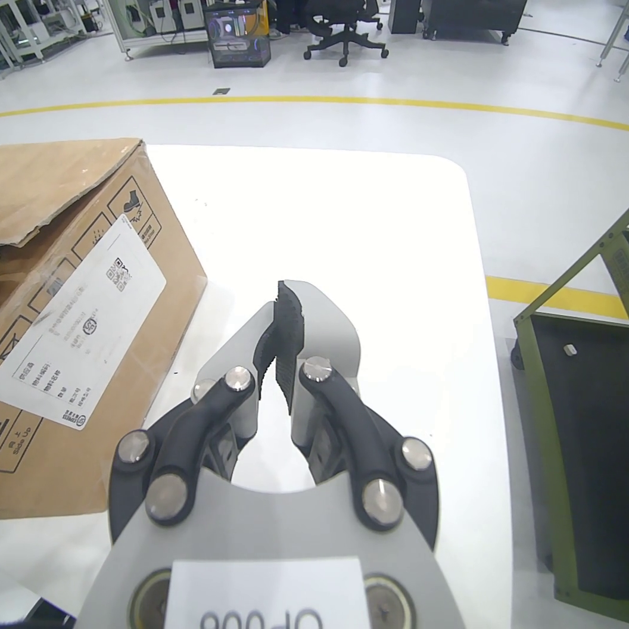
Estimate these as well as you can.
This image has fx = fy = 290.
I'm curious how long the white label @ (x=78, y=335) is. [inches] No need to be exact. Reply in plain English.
Measured along its longest side, the white label @ (x=78, y=335) is about 5 inches.
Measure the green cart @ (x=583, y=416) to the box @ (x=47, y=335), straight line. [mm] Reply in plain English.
The distance from the green cart @ (x=583, y=416) to the box @ (x=47, y=335) is 1032 millimetres.
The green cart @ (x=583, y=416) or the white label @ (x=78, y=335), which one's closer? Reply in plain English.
Comparing the white label @ (x=78, y=335) and the green cart @ (x=583, y=416), the smaller distance from the camera belongs to the white label.
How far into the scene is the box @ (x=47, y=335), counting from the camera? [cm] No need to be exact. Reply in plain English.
Along the camera's viewing axis, the box @ (x=47, y=335) is 15 centimetres out.
